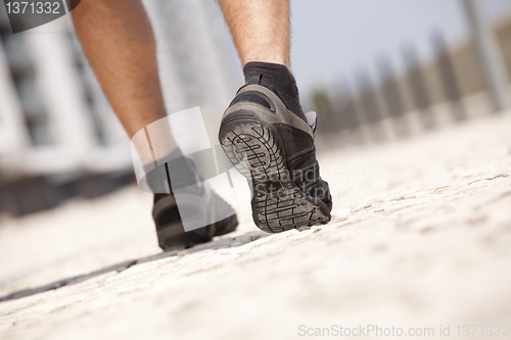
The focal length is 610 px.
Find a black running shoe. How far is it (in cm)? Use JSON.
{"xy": [275, 160], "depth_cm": 85.8}
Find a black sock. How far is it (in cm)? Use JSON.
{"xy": [276, 83], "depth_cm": 89.0}
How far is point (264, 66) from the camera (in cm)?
89.4
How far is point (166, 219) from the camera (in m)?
1.084
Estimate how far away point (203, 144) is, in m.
1.110
